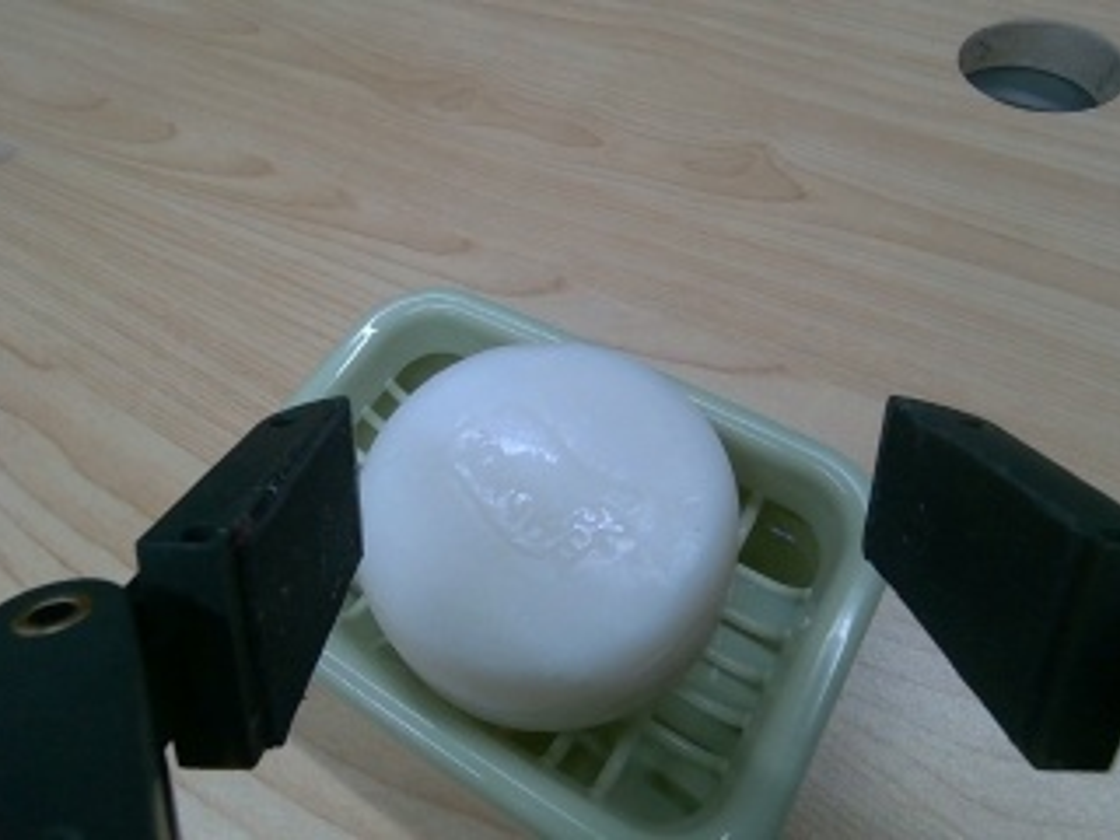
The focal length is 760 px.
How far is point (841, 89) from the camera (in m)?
0.249
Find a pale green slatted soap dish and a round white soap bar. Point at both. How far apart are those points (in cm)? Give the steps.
Pale green slatted soap dish: pixel (691, 771), depth ~ 12.7 cm
Round white soap bar: pixel (551, 498), depth ~ 12.1 cm
Difference across the image ~ 5.2 cm
Depth difference = 12.7 - 12.1 = 0.6 cm
Distance = sqrt(difference across the image**2 + depth difference**2) = sqrt(5.2**2 + 0.6**2) = 5.2 cm
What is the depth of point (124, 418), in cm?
20.9
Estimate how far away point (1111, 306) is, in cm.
19.3
